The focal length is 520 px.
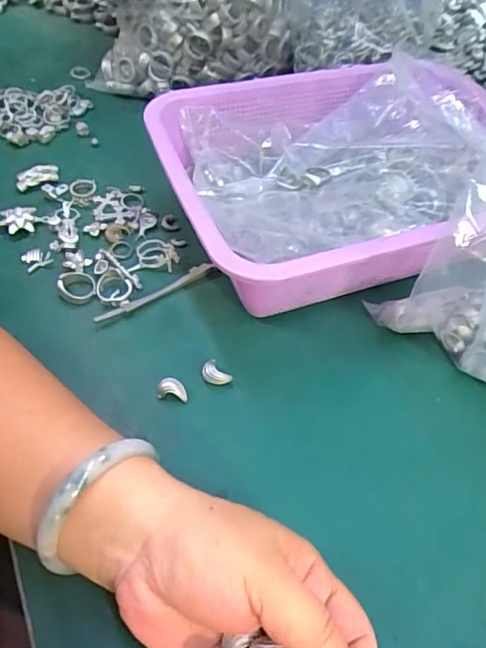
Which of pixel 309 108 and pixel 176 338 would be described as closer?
pixel 176 338

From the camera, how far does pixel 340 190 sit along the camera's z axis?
1.353ft

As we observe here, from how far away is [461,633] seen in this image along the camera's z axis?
267 mm

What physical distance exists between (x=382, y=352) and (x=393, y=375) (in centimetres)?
2.0

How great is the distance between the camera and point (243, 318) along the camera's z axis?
1.260 feet

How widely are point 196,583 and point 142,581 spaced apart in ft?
0.090

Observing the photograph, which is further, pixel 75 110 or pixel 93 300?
pixel 75 110

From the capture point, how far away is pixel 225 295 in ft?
1.300

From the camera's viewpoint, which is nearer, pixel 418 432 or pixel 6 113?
pixel 418 432

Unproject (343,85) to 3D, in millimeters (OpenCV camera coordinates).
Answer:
(92, -218, 463)

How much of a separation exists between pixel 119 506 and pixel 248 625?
71 millimetres

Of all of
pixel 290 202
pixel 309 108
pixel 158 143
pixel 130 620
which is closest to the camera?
pixel 130 620

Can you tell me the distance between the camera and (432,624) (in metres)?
0.270

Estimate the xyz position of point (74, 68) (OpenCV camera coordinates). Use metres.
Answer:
(-0.192, -0.292, 0.580)

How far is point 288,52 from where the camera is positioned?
1.826 ft

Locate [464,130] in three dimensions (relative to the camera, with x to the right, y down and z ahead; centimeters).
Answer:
(17.0, -14.8, 38.8)

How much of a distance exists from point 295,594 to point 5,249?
336 millimetres

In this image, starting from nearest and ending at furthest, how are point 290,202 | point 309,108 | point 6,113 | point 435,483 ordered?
point 435,483, point 290,202, point 309,108, point 6,113

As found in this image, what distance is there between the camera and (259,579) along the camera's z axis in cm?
20.4

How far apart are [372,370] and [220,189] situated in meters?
0.180

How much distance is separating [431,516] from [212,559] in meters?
0.157

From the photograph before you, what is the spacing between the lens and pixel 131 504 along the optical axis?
0.749ft

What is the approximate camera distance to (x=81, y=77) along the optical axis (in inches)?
22.83
